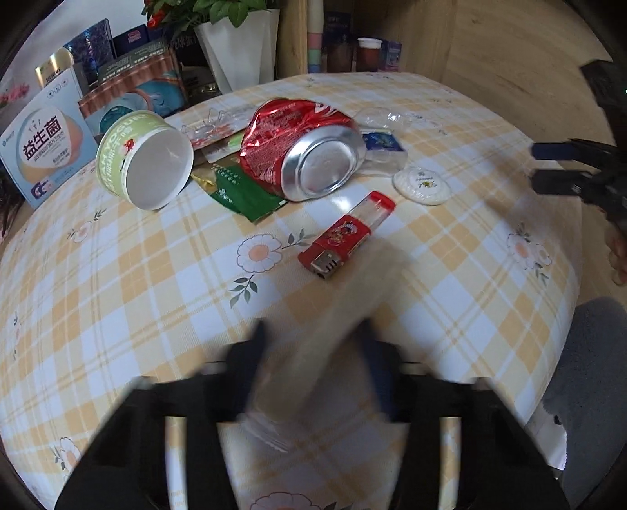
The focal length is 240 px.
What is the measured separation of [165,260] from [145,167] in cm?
7.5

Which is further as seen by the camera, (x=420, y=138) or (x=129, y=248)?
(x=420, y=138)

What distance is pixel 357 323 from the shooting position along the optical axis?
0.131 metres

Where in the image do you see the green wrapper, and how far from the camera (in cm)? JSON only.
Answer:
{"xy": [243, 196], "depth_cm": 17.0}

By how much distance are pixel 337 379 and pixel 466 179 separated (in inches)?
9.29

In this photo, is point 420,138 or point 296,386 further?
point 420,138

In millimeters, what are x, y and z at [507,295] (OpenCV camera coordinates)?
(150, 26, 139)

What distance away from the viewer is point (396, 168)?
19.4cm

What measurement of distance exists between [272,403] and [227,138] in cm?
24.5

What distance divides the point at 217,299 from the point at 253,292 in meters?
0.023

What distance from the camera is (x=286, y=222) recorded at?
0.562 ft

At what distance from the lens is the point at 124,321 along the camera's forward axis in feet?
0.416

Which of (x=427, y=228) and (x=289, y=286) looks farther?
(x=427, y=228)

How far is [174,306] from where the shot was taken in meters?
0.135

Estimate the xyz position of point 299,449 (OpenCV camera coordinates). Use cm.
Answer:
(-0.6, 9.5, 9.4)

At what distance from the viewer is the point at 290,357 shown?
0.121 metres

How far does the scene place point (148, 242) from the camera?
16.3cm

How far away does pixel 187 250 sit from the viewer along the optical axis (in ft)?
0.520
